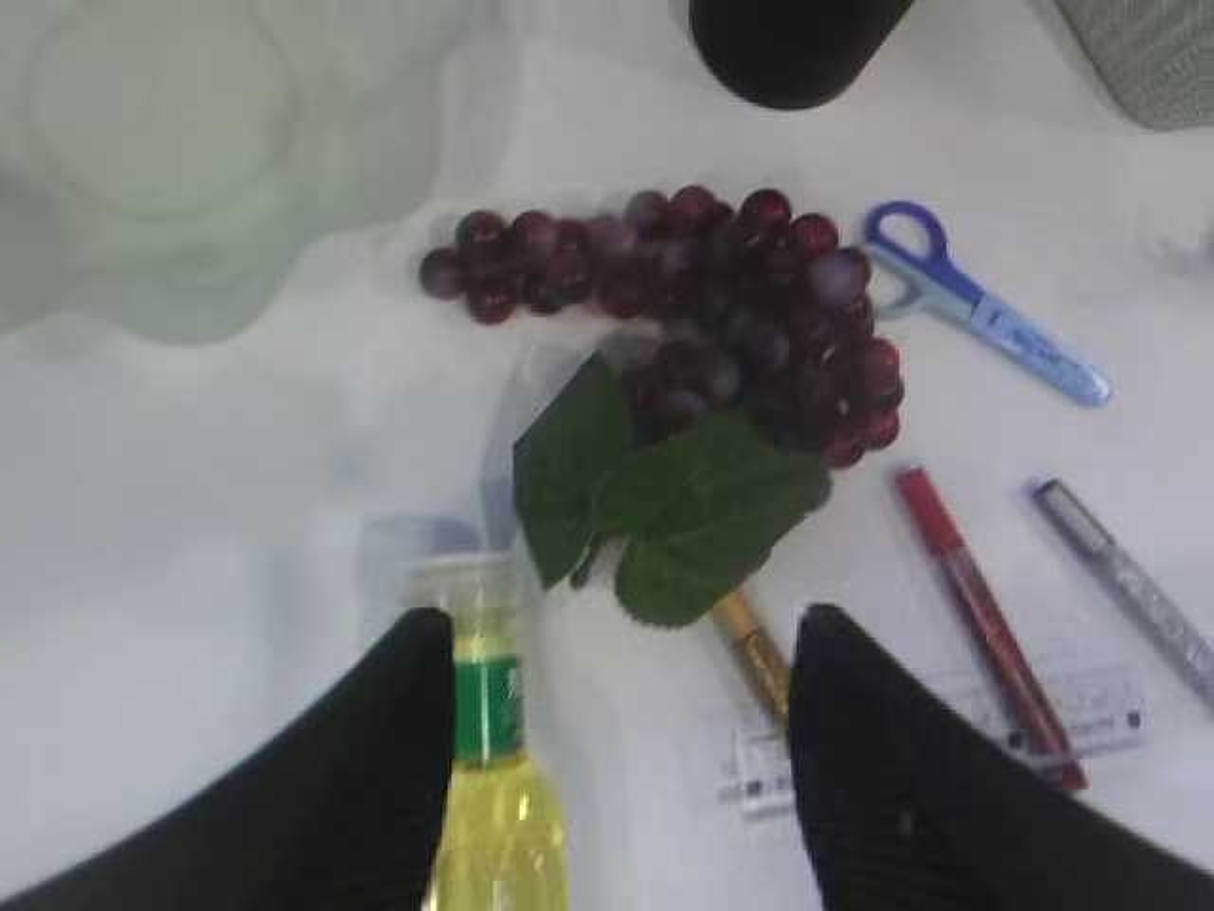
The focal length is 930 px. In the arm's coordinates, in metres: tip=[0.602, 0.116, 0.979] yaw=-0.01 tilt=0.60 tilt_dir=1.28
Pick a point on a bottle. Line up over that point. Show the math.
Bottle: at (499, 862)
Where the gripper would land: (514, 639)
Offset right in the image ≈ -0.003 m
Offset up in the image ≈ -0.057 m
Image right, in the arm's axes = (cos(yaw), sin(yaw)) = (cos(-0.01), sin(-0.01)) = (1.000, -0.010)
Image up, in the arm's axes = (-sin(yaw), cos(yaw)) = (0.010, 1.000)
Move = offset right × image right + offset up × image up = -0.003 × (1.000, -0.010) + (-0.057) × (0.010, 1.000) = (-0.004, -0.057) m
New position = tip + move = (0.602, 0.116) + (-0.004, -0.057) = (0.598, 0.059) m
Length of the move = √((-0.004)² + (-0.057)²) = 0.057 m
Already lined up (within 0.02 m)? 0.057 ≥ 0.02, so no
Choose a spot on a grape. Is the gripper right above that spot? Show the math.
Grape: at (441, 274)
Where the gripper would land: (514, 639)
Offset right in the image ≈ -0.026 m
Offset up in the image ≈ 0.123 m
Image right, in the arm's axes = (cos(yaw), sin(yaw)) = (cos(-0.01), sin(-0.01)) = (1.000, -0.010)
Image up, in the arm's axes = (-sin(yaw), cos(yaw)) = (0.010, 1.000)
Move = offset right × image right + offset up × image up = -0.026 × (1.000, -0.010) + 0.123 × (0.010, 1.000) = (-0.025, 0.123) m
New position = tip + move = (0.602, 0.116) + (-0.025, 0.123) = (0.577, 0.239) m
Length of the move = √((-0.025)² + 0.123²) = 0.126 m
Lined up (within 0.02 m)? 0.126 ≥ 0.02, so no
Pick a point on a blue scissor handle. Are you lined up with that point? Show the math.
Blue scissor handle: at (938, 266)
Where the gripper would land: (514, 639)
Offset right in the image ≈ 0.173 m
Offset up in the image ≈ 0.149 m
Image right, in the arm's axes = (cos(yaw), sin(yaw)) = (cos(-0.01), sin(-0.01)) = (1.000, -0.010)
Image up, in the arm's axes = (-sin(yaw), cos(yaw)) = (0.010, 1.000)
Move = offset right × image right + offset up × image up = 0.173 × (1.000, -0.010) + 0.149 × (0.010, 1.000) = (0.174, 0.147) m
New position = tip + move = (0.602, 0.116) + (0.174, 0.147) = (0.776, 0.263) m
Length of the move = √(0.174² + 0.147²) = 0.228 m
Lined up (within 0.02 m)? 0.228 ≥ 0.02, so no
